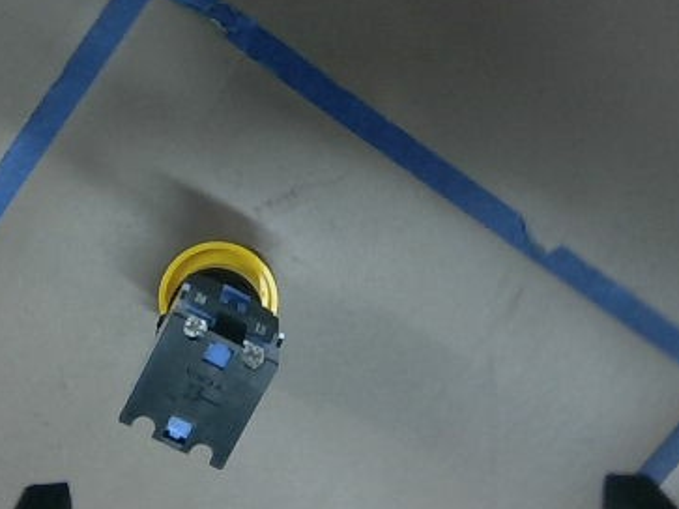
1. What is the distance between the camera and pixel (12, 189)? Report lengths in centimeters.
27.3 centimeters
2. Estimate depth: pixel (565, 98). Report lengths in centimeters.
28.1 centimeters
3. Tell me how far into the scene pixel (62, 126) sits, measured from the camera. Report lengths in centimeters.
26.9 centimeters
